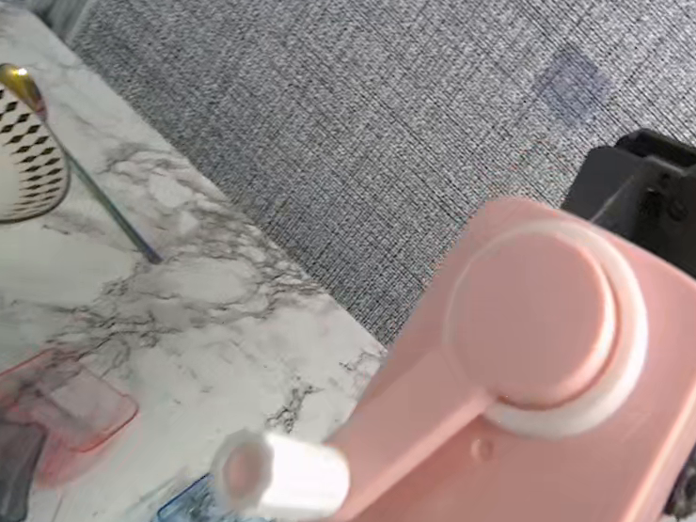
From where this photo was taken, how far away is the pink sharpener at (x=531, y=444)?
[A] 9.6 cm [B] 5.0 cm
A
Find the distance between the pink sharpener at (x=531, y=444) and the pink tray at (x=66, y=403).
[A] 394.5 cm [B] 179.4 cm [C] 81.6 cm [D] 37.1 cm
D
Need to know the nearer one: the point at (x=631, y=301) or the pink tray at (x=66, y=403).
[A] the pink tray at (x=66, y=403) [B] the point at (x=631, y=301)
B
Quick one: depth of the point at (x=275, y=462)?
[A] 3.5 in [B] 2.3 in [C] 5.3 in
A
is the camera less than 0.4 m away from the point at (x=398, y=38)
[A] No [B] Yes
A
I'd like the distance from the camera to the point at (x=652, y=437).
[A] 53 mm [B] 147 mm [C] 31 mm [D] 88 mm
D
